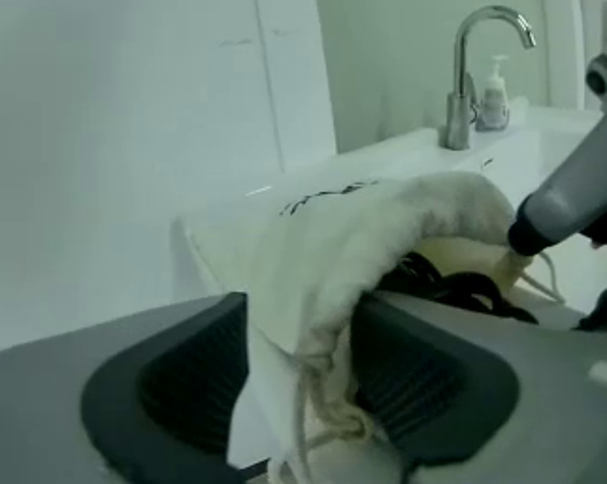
Operator: What distance is the point at <328, 10> from the camera at?
Robot: 45.9cm
Operator: Depth to the point at <477, 123>, please.
Robot: 55.2cm
Operator: In terms of distance from the camera, does the point at <127, 240> exceed the point at <140, 12>? Yes or no?
Robot: yes
Operator: So how far away from us is the point at <259, 112> in this picture?
Robot: 34.4cm
